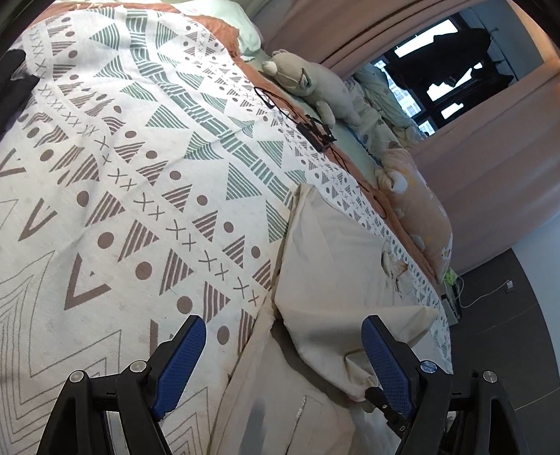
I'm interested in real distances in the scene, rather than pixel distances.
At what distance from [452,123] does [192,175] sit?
1.592 m

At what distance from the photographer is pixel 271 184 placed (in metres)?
0.398

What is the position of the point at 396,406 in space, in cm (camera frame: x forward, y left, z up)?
(5.8, -4.2, -6.1)

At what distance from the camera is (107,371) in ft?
0.353

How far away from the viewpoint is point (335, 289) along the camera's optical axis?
1.106ft

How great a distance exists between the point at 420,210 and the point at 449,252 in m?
0.339

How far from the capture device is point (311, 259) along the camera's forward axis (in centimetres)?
33.4

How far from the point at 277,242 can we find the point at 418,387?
0.277 meters

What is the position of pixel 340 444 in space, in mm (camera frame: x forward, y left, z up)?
(184, -72, -248)

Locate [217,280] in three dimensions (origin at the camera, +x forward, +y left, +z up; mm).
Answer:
(223, 62, -51)

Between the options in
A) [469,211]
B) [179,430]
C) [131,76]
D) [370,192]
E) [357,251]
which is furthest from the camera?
[469,211]

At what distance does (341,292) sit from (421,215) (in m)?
0.818

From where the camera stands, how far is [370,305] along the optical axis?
1.307ft

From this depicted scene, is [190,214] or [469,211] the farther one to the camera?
[469,211]

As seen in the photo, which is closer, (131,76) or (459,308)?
(131,76)

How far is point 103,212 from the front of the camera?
0.170 m

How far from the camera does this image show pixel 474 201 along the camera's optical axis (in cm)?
129.6

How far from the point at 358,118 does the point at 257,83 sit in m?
0.734

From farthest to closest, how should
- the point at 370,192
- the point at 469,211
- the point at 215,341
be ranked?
1. the point at 469,211
2. the point at 370,192
3. the point at 215,341

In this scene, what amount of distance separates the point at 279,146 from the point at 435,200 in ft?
3.140

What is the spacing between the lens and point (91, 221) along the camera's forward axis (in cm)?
15.7

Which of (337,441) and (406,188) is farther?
(406,188)

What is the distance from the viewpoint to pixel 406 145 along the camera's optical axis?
149.0 cm
